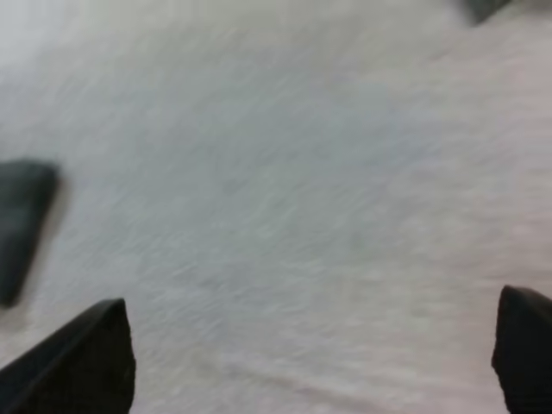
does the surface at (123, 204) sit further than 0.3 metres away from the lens Yes
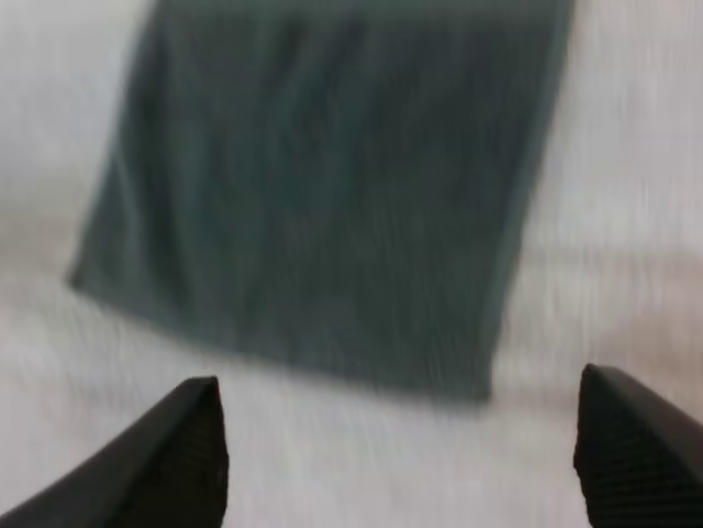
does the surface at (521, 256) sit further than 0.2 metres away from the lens Yes
